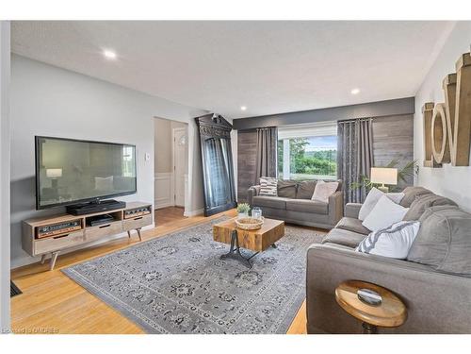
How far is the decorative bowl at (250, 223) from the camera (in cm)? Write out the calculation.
Edge pixels: (235, 223), (263, 223)
Real span ≈ 33.4 cm
Span in pixels = 263 − 235 = 28 px
Focal length ≈ 220 px
Depth = focal length × real span / span in pixels = 220 × 33.4 / 28 = 262.4 cm
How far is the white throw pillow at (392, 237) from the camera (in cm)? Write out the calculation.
Edge pixels: (356, 250), (420, 222)
Real span ≈ 42.4 cm
Span in pixels = √((420 − 356)² + (250 − 222)²) = 70 px
Depth = focal length × real span / span in pixels = 220 × 42.4 / 70 = 133.3 cm
